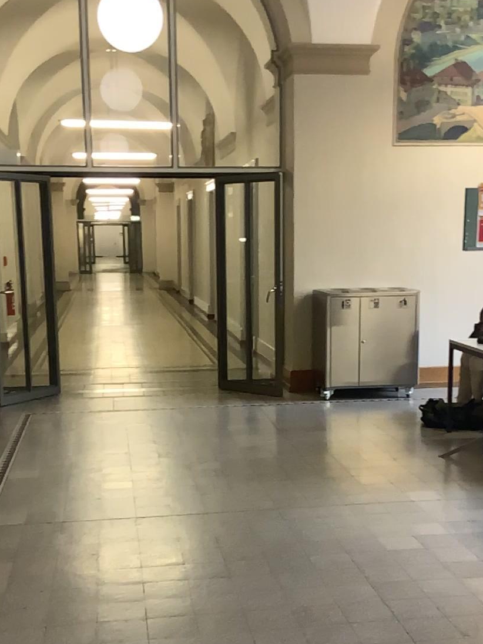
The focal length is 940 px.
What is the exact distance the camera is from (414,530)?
472 cm

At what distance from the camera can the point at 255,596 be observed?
12.8ft

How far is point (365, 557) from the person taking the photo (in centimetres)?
436

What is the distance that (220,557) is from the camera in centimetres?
440

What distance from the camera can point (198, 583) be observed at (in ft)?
13.4
